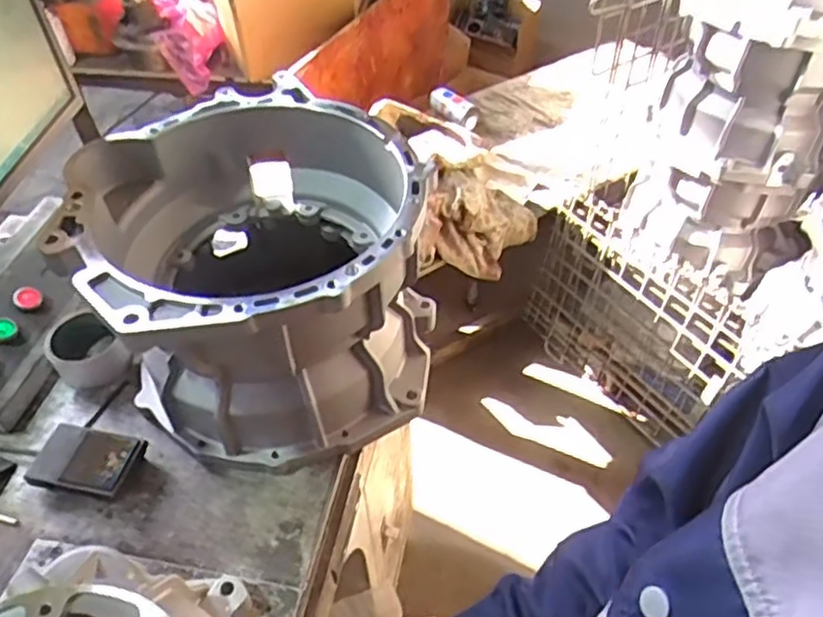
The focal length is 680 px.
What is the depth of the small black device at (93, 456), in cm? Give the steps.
Edge pixels: (24, 477), (147, 443)
Actual size: about 13.1 cm
Size in the image = sqrt((147 - 24)^2 + (477 - 443)^2) = 128 px
Distance from the camera = focal length * actual size / size in the image = 680 * 13.1 / 128 = 69.6 cm
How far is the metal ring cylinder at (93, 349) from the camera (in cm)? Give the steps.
Edge pixels: (56, 323), (113, 383)
Actual size: about 9.6 cm
Size in the image = sqrt((113 - 56)^2 + (383 - 323)^2) = 83 px
Distance from the camera = focal length * actual size / size in the image = 680 * 9.6 / 83 = 78.7 cm
